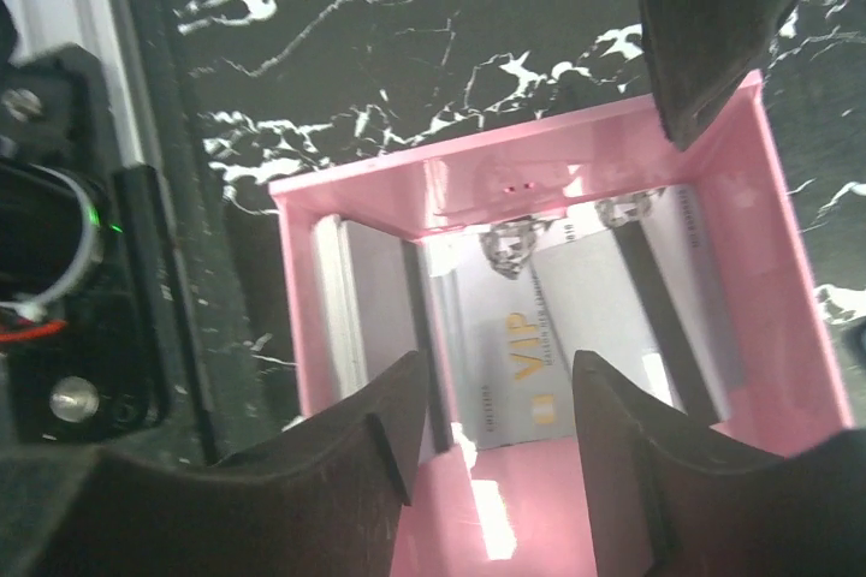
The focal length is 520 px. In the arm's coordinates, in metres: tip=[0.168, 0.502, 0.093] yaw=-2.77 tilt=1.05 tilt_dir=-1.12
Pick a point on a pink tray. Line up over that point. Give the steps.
Pink tray: pixel (496, 516)
Going straight down, the gripper lands at: (504, 364)
Gap right in the picture ~ -0.005 m
Gap up in the picture ~ -0.059 m
Picture right, in the arm's axes = (cos(yaw), sin(yaw)) = (cos(-2.77), sin(-2.77)) = (-0.932, -0.363)
Picture up, in the arm's axes = (-sin(yaw), cos(yaw)) = (0.363, -0.932)
Move = gap right * picture right + gap up * picture up = -0.005 * (-0.932, -0.363) + (-0.059) * (0.363, -0.932) = (-0.017, 0.057) m
New position = tip + move = (0.168, 0.502) + (-0.017, 0.057) = (0.151, 0.559) m
Distance to move = sqrt((-0.017)**2 + 0.057**2) = 0.059 m
Lined up before the move (within 0.02 m)? 0.059 >= 0.02, so no
